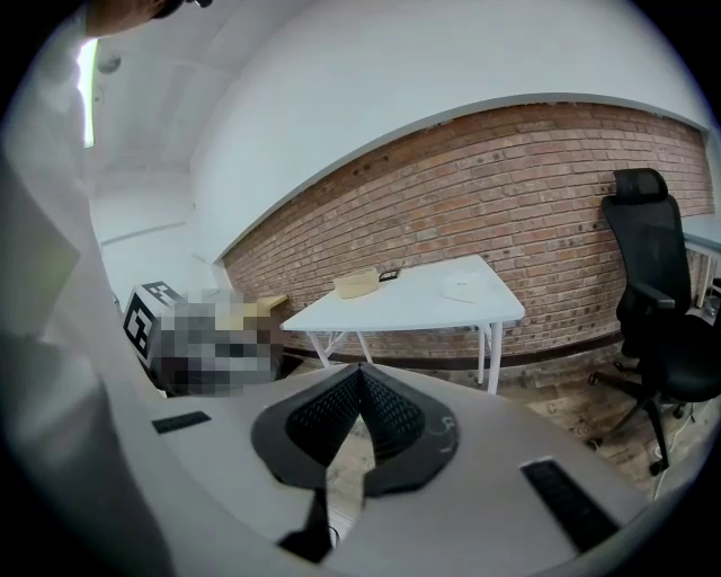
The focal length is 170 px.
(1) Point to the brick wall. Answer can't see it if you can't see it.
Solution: [506, 180]
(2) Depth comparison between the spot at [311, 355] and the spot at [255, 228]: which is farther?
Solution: the spot at [311, 355]
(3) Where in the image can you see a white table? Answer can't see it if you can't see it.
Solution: [417, 301]
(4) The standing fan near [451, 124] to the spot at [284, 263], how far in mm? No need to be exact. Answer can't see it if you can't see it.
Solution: can't see it
